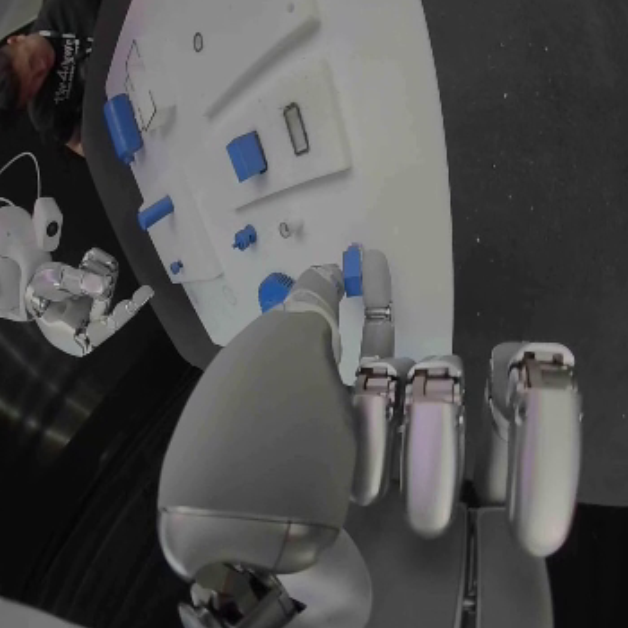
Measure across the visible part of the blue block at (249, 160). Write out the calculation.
Actual size ≈ 2.3 cm
Endpoints: (240, 136), (255, 175)
Apparent size = √((255 − 240)² + (175 − 136)²) = 42 px
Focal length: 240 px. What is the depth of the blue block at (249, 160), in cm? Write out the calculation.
Distance = focal length × actual size / apparent size = 240 × 2.3 / 42 = 13.1 cm
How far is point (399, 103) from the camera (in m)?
0.10
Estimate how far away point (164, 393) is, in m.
1.11
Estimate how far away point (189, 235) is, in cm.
22.9
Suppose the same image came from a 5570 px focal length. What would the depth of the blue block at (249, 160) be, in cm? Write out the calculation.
Distance = focal length × actual size / apparent size = 5570 × 2.3 / 42 = 305.0 cm
